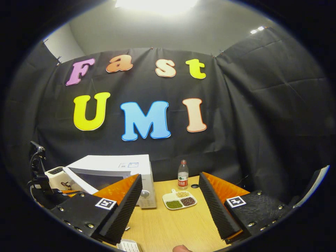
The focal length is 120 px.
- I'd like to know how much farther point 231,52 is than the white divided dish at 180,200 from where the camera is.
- Roughly 27.8 cm
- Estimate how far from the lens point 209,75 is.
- Roughly 91.3 cm
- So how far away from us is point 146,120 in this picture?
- Roughly 75.7 cm
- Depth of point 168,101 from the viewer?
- Roughly 80.7 cm
